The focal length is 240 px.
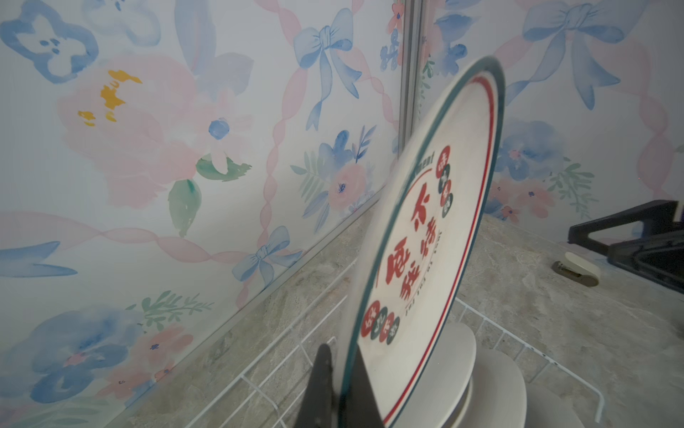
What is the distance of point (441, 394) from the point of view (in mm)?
238

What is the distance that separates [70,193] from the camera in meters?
0.282

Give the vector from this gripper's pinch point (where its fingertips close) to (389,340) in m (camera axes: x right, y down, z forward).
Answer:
(0.036, 0.025, 0.066)

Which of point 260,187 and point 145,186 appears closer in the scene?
point 145,186

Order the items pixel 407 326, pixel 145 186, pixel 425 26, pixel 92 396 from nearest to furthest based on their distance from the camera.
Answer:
pixel 407 326 → pixel 145 186 → pixel 92 396 → pixel 425 26

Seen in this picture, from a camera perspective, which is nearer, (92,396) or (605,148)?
(92,396)

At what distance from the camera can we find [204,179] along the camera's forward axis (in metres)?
0.382

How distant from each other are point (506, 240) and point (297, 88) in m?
0.545

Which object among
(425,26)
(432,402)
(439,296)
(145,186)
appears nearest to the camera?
(439,296)

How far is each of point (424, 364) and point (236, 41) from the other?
16.95 inches

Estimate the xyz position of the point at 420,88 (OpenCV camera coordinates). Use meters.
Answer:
(0.218, -0.319, 0.625)

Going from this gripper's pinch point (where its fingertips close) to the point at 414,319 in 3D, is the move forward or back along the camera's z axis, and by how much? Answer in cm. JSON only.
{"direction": "forward", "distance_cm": 9.8}

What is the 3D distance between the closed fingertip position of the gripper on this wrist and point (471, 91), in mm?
134

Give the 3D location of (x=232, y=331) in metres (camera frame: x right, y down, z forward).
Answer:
(-0.213, 0.213, 0.490)

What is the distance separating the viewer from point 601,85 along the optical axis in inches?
15.59

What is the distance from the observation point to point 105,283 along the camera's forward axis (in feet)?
1.119

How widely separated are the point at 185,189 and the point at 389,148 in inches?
21.34

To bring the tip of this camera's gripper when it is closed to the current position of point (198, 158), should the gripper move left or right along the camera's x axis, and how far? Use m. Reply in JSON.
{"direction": "left", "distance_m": 0.208}

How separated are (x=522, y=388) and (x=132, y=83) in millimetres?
521

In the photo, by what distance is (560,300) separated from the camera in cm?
44.8

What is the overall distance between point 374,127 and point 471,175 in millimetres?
484

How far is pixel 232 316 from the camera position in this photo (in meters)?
0.530

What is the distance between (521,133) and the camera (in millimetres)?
513

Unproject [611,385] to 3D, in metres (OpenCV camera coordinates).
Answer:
(0.412, 0.230, 0.357)

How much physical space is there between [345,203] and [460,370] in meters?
0.469

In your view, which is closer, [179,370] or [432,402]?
[432,402]

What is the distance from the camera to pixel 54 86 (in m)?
0.244
